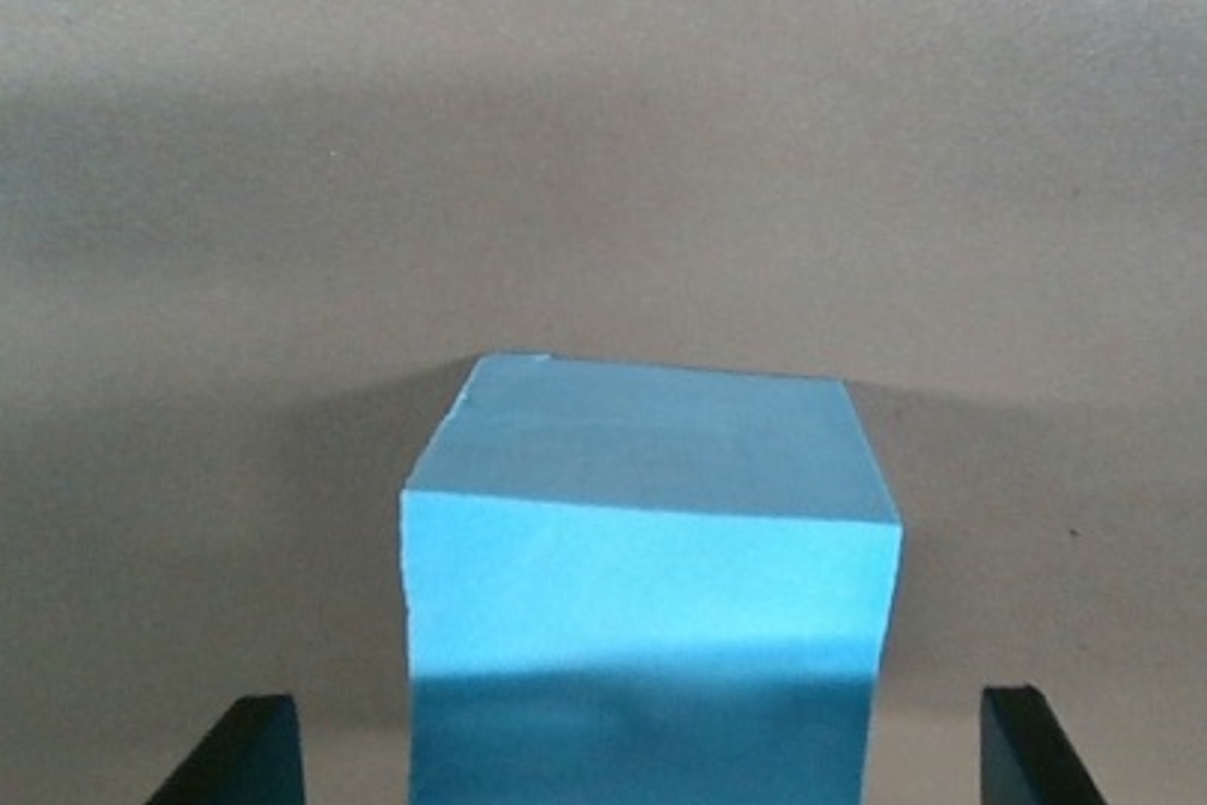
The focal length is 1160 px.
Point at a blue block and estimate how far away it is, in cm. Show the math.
Pixel: (645, 648)
Edge pixels: (406, 631), (880, 656)
Span in pixels = √((880 − 406)² + (656 − 631)²) = 475 px
Physical span ≈ 5.6 cm
Distance from the camera = focal length × physical span / span in pixels = 1160 × 5.6 / 475 = 13.7 cm
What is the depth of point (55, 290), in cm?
18.9
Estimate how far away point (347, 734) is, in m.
0.210
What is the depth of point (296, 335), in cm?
19.2
